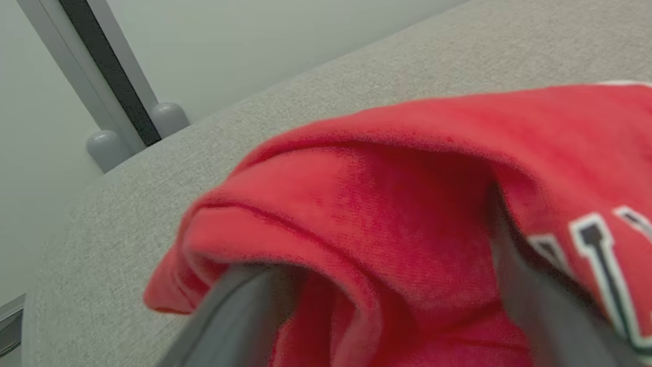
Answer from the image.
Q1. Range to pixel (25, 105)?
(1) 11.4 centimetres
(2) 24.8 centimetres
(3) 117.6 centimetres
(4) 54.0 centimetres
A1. 4

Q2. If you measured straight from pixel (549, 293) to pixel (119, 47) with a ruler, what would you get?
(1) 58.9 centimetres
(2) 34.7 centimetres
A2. 1

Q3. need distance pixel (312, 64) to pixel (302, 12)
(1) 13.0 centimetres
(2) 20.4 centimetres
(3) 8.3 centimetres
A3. 3

